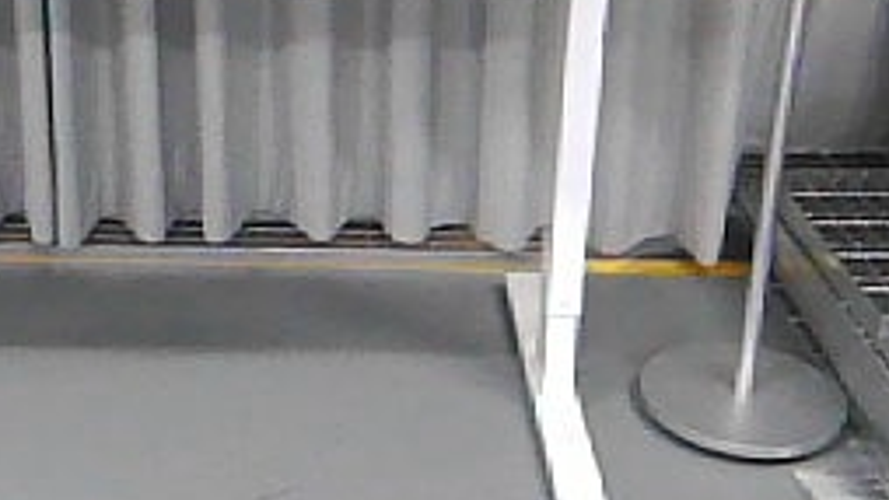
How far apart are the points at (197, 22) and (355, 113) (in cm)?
28.9
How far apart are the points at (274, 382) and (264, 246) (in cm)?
33.2
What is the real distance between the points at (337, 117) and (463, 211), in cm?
27.2
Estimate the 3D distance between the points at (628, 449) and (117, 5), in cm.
101.2
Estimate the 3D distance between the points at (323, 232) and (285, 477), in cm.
62.3
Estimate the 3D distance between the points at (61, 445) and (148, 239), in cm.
55.3
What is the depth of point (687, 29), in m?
2.61
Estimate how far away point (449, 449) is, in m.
2.36
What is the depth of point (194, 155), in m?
2.74
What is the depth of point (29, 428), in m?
2.31
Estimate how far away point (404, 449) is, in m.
2.32
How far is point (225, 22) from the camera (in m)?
2.61
